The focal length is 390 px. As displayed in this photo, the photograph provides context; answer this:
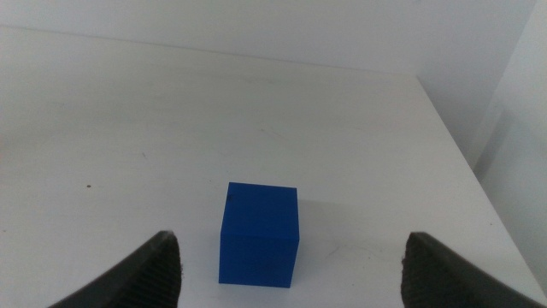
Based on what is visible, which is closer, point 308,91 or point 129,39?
point 308,91

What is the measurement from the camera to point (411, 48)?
0.61 meters

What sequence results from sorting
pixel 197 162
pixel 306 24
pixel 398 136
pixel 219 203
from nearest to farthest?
1. pixel 219 203
2. pixel 197 162
3. pixel 398 136
4. pixel 306 24

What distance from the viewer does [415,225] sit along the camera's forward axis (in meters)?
0.34

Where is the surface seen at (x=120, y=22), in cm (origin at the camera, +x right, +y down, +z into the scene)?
(-23.0, -20.7, 60.4)

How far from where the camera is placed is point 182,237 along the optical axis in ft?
0.98

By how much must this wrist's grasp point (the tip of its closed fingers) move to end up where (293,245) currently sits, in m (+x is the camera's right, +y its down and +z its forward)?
(0.009, 0.023, 0.122)

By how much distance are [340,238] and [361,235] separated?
0.02 m

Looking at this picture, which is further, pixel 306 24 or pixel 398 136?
pixel 306 24

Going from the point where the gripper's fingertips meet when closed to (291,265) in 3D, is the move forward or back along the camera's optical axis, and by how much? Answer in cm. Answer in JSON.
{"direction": "forward", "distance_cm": 13.5}

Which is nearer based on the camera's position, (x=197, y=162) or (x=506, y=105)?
(x=197, y=162)

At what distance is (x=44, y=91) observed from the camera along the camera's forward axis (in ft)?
1.50

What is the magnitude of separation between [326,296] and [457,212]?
6.59 inches

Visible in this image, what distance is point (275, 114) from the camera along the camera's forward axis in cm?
47.7

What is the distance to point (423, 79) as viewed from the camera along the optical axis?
0.63m

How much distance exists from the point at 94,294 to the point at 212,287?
0.20 meters

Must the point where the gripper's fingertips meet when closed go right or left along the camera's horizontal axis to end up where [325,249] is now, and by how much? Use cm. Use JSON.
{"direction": "right", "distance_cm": 3.8}

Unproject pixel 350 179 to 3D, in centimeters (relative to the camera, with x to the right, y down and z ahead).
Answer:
(8.2, 2.3, 38.3)

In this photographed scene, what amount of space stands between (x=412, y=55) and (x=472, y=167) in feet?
0.79

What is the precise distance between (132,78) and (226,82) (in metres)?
0.12

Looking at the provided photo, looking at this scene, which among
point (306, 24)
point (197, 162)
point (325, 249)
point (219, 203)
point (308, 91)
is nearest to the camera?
point (325, 249)

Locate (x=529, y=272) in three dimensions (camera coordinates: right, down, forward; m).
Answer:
(0.208, 0.092, 0.306)

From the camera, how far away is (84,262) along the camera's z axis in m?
0.27

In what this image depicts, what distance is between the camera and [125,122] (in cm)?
42.4

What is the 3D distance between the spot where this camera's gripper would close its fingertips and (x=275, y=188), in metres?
0.16

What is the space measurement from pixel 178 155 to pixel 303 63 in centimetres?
31.9

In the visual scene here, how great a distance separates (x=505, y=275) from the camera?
0.986 ft
